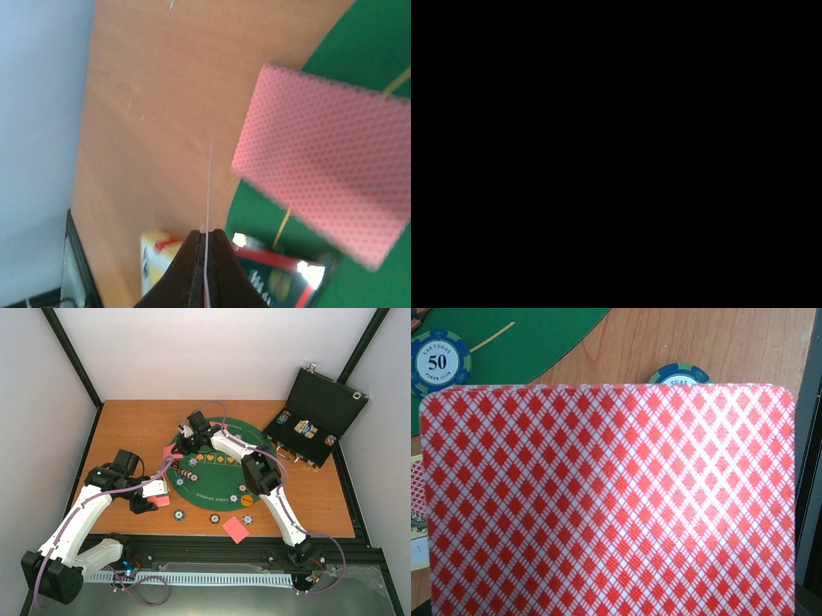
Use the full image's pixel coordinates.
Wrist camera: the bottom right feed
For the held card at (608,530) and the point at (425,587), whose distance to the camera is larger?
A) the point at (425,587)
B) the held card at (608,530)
A)
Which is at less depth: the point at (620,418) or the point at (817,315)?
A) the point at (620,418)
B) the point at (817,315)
A)
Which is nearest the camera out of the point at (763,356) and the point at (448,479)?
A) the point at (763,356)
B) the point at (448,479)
B)
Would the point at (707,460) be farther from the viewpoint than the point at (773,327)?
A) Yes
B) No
B)
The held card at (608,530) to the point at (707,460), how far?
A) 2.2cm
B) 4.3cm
A)
